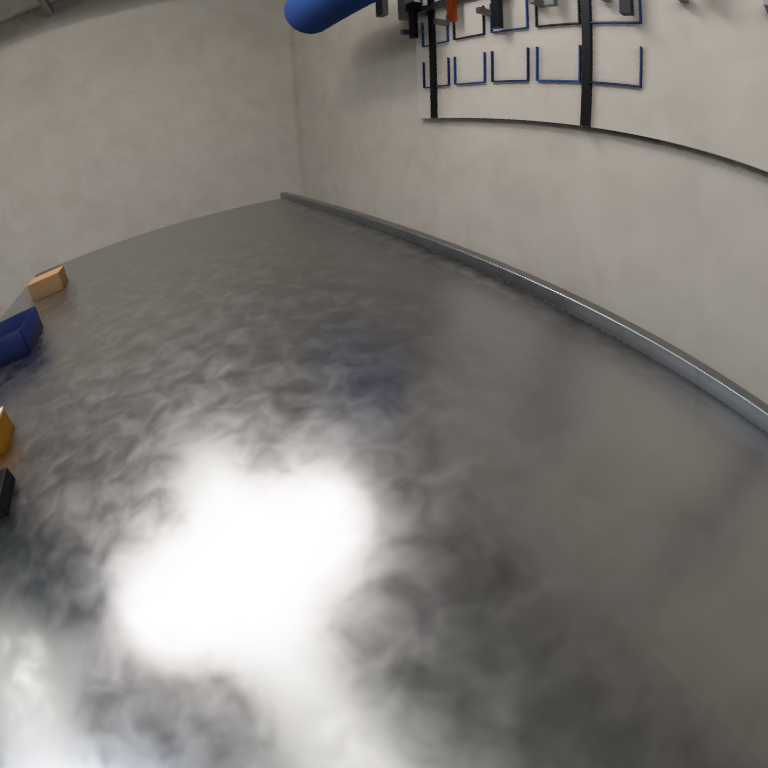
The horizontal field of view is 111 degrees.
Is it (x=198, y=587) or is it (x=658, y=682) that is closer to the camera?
(x=658, y=682)

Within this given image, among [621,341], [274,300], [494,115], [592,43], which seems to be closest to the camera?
[621,341]

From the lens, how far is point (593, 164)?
170.9cm

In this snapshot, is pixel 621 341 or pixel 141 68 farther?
pixel 141 68

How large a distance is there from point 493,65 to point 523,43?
0.280m

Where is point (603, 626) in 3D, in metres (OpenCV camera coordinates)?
(0.236, 0.261, 0.324)

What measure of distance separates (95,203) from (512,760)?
5.790 m

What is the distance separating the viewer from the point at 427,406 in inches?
25.09

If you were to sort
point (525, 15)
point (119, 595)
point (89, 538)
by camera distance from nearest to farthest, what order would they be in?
point (119, 595)
point (89, 538)
point (525, 15)

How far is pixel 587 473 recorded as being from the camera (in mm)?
502

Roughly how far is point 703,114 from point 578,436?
172.5cm

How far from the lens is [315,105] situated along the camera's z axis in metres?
4.049

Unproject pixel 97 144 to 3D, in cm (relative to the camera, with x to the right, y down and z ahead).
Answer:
(-354.4, -296.3, 335.2)

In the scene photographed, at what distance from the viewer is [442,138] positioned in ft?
8.547

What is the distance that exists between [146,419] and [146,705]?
493mm

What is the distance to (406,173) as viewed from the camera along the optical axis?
3153 millimetres

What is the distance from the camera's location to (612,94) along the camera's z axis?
53.53 inches

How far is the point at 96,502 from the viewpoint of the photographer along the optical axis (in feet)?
1.552

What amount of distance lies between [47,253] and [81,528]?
5414 millimetres

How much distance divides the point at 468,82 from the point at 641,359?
2.359 meters

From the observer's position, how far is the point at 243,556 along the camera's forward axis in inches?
16.61

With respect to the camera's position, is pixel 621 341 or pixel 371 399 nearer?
pixel 371 399

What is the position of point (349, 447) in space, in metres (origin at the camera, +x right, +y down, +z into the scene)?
(-0.050, 0.092, 0.569)
